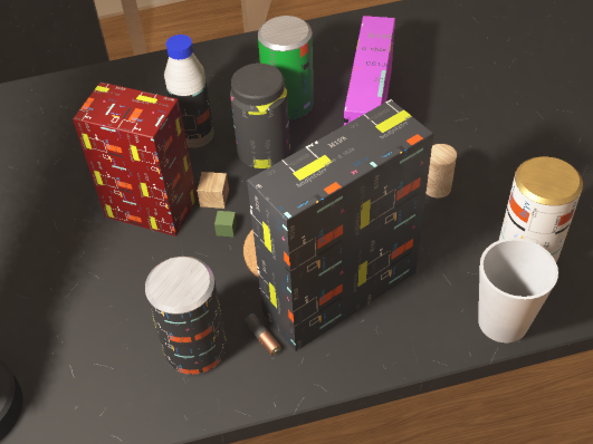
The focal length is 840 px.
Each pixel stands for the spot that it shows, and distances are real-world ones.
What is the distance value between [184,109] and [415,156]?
1.166 ft

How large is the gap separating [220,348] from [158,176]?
19.8 cm

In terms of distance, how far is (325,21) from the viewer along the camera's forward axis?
121.9cm

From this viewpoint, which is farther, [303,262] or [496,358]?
[496,358]

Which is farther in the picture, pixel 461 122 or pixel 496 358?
pixel 461 122

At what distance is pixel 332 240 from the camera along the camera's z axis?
0.771m

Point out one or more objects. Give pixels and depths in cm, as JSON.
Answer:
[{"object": "block", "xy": [226, 223], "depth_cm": 95.6}, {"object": "cup", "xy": [513, 277], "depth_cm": 86.7}, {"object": "bottle", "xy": [189, 90], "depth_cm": 99.2}]

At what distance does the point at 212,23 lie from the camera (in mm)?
2705

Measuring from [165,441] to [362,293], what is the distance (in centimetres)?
25.0

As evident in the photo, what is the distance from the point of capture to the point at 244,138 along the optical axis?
1.000 metres

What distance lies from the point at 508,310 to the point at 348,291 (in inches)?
6.21

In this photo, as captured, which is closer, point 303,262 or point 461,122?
point 303,262

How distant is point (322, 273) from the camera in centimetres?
79.9

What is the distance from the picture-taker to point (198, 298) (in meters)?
0.769

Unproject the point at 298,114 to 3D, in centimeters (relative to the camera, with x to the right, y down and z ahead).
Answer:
(0.3, -13.9, 108.1)

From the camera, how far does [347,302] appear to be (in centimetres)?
87.2

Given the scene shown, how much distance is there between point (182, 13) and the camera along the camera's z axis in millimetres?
2745

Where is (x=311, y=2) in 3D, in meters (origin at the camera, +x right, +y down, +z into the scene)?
(0.047, -0.721, 2.755)
